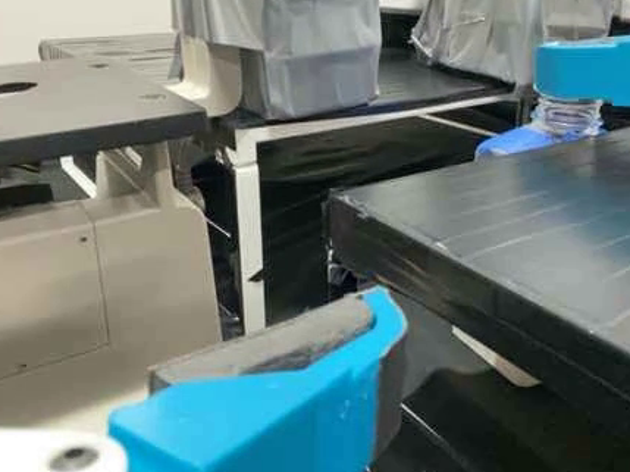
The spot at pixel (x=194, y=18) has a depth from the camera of 36.0 centimeters.
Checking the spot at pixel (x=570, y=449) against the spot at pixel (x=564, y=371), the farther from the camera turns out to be the spot at pixel (x=570, y=449).
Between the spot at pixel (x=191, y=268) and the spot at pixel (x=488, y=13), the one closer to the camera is the spot at pixel (x=191, y=268).
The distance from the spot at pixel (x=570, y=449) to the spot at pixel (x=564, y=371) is 19.3 centimeters.
